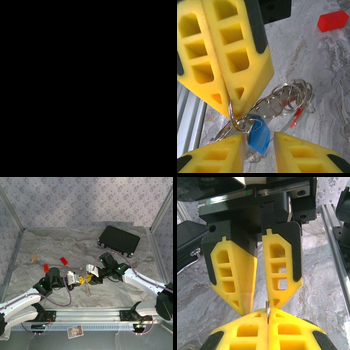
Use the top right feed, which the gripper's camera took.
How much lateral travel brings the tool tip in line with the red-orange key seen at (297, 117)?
Measured sideways from the fingers, the position of the red-orange key seen at (297, 117) is 2.8 in to the right.
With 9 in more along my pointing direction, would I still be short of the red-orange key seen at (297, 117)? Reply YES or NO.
NO
